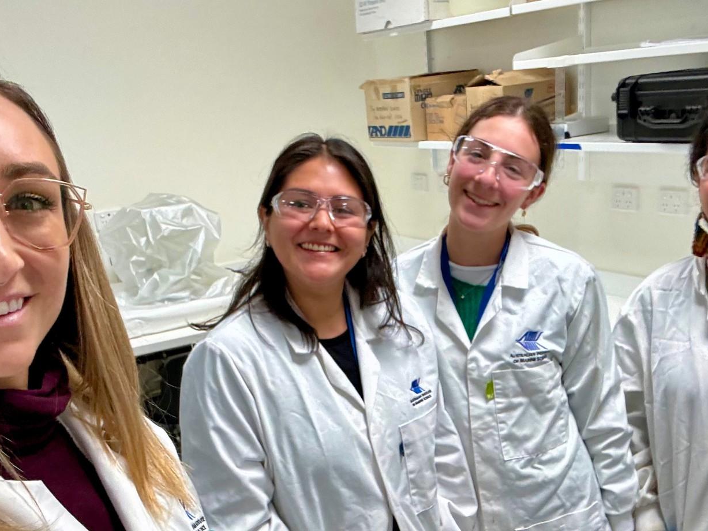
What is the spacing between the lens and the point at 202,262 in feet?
9.35

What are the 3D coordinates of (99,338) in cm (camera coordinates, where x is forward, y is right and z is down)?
(93, -35, 10)

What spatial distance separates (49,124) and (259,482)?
0.69 meters

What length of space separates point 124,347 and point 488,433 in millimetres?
848

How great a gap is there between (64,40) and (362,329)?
2.31 meters

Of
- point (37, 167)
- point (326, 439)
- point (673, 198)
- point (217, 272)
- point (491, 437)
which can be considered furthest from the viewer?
point (217, 272)

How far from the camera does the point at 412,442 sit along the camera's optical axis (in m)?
1.33

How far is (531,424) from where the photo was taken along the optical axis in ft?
4.89

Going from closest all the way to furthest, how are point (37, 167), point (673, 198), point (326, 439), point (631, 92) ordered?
point (37, 167) < point (326, 439) < point (631, 92) < point (673, 198)

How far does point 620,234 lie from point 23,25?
104 inches

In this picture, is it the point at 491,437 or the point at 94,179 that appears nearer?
the point at 491,437

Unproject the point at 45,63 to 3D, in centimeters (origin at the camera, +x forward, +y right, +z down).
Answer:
(291, -134, -88)

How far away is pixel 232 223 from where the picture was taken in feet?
11.5

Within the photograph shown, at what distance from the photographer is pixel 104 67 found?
3027 mm

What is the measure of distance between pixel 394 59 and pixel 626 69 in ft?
4.64

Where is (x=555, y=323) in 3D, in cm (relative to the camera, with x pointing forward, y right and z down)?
(153, 47, 13)

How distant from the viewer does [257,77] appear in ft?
11.2

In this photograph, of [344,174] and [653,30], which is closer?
[344,174]

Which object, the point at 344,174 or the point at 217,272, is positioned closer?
the point at 344,174

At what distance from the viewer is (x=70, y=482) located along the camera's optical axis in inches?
33.7

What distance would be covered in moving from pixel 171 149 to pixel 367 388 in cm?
232

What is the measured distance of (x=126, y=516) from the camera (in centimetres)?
86

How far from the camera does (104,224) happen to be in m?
2.94
